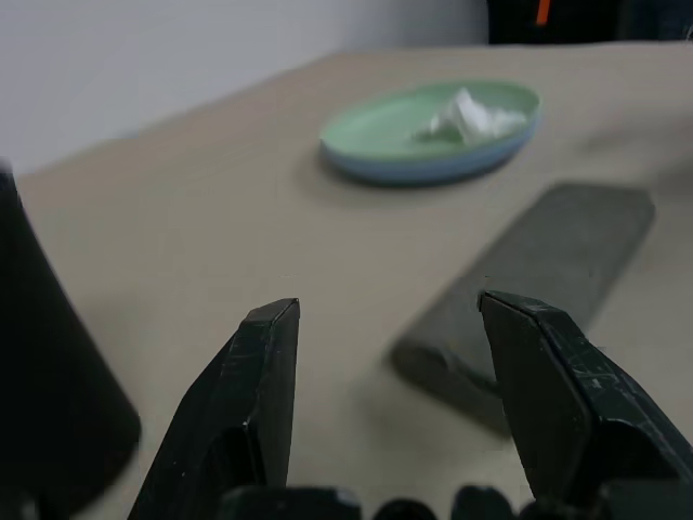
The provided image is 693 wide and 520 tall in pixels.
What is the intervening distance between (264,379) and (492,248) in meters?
0.17

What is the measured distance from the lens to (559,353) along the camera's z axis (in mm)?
71

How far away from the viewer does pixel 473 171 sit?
12.60 inches

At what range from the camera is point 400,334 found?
0.20 meters

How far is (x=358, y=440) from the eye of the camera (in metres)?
0.16

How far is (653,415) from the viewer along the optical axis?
0.06 m

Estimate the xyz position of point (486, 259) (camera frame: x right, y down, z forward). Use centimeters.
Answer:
(6.8, -0.2, 20.6)

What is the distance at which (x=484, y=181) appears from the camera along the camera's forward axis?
1.006 feet

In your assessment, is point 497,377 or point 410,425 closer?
point 497,377

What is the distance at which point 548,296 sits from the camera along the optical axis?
0.568ft

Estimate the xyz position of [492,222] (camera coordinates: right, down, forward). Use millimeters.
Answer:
(89, -25, 261)

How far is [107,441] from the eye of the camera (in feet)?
0.54

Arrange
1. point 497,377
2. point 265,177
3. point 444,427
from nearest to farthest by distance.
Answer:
point 497,377, point 444,427, point 265,177

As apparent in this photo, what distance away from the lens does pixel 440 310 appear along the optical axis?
0.610ft

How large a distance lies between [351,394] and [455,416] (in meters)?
0.04

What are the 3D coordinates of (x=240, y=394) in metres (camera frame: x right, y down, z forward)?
(-0.016, 0.020, 0.065)

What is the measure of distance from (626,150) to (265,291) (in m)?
0.28

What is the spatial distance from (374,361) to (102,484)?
11.8 cm

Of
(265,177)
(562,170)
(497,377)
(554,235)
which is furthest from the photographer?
(265,177)

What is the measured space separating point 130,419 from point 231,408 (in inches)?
5.50

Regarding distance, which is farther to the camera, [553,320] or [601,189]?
[601,189]

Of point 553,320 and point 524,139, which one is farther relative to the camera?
point 524,139

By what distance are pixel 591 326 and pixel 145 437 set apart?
0.20m
